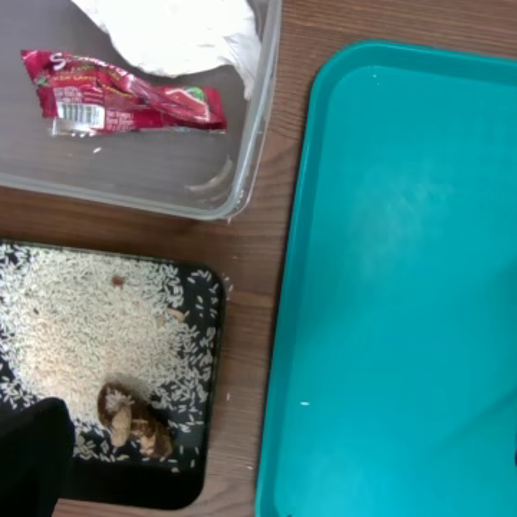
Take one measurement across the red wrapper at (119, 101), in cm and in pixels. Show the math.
Actual size: about 13.2 cm
Edge pixels: (36, 89), (224, 118)
Size in the image = sqrt((224 - 36)^2 + (118 - 89)^2) = 190 px
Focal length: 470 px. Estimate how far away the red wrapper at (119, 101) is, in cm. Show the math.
Distance = focal length * actual size / size in the image = 470 * 13.2 / 190 = 32.7 cm
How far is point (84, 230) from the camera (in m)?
0.37
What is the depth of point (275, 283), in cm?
37.2
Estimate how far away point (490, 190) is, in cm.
36.9
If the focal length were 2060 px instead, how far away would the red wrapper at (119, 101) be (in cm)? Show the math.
Distance = focal length * actual size / size in the image = 2060 * 13.2 / 190 = 143.1 cm
